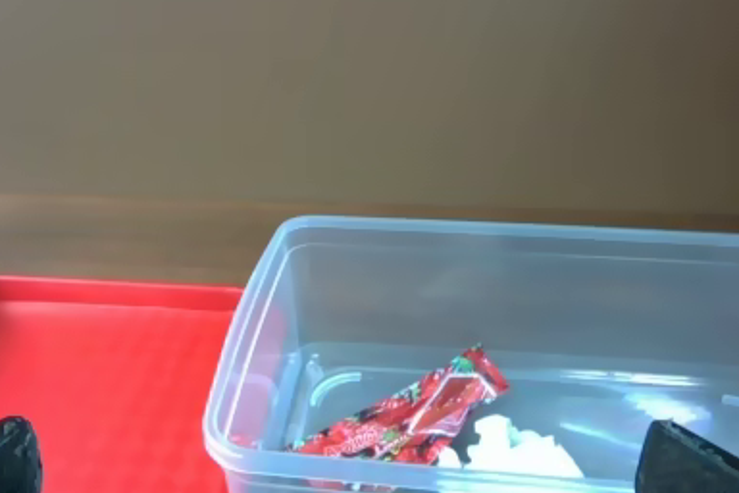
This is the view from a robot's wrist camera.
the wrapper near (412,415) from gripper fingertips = 24.7 cm
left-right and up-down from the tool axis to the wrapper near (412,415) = 3.8 cm right, 15.9 cm down
